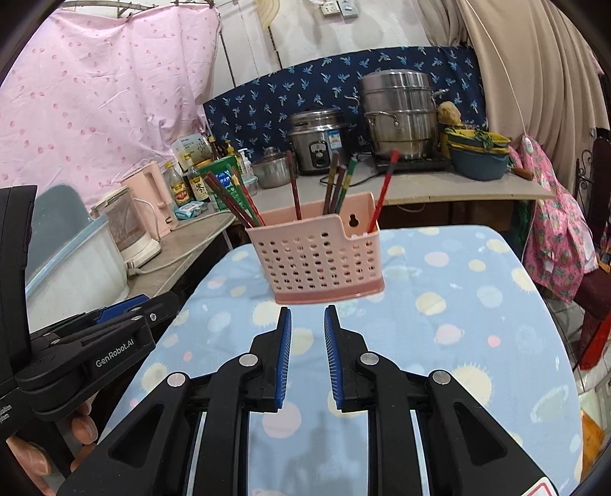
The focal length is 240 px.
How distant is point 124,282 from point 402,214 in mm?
778

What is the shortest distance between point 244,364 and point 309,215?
0.310 metres

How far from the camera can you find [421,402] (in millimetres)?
61

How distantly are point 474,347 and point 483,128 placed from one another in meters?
1.027

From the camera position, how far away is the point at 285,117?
3.400 feet

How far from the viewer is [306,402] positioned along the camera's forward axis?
24.0 cm

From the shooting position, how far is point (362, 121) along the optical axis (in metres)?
0.970

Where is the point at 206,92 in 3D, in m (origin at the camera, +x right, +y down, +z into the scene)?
(-0.575, -0.937, 1.021)

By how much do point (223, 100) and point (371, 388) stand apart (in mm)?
1370

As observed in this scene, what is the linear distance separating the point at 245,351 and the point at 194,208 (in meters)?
0.728

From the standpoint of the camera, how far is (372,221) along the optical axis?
338 millimetres

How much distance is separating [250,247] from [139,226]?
0.401 metres

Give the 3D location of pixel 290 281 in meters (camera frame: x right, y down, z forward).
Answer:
(-0.026, 0.040, 0.371)

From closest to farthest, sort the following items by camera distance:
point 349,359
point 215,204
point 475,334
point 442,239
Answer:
point 349,359 → point 475,334 → point 442,239 → point 215,204

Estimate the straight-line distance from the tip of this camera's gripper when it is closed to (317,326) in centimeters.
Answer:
21.9

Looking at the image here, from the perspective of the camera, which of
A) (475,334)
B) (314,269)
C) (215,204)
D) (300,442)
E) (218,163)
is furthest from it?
(215,204)

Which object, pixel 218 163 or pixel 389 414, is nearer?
pixel 389 414

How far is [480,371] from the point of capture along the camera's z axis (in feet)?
0.653

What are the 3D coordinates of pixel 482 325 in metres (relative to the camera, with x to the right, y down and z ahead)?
(0.240, 0.094, 0.248)

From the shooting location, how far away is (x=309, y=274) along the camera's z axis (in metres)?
0.355

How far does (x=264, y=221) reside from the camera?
1.239 ft

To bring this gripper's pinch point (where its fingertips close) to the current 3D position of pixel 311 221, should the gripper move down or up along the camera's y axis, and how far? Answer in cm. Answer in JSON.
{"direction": "up", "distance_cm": 8.1}

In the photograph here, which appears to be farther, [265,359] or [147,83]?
[147,83]

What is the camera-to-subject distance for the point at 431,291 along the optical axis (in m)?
0.331

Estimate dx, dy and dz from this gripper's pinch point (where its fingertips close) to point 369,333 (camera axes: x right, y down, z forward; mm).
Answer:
(83, 68, 173)

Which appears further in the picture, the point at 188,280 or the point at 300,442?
the point at 188,280

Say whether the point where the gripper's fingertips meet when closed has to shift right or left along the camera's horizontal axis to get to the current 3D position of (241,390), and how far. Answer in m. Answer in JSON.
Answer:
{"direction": "left", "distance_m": 0.022}
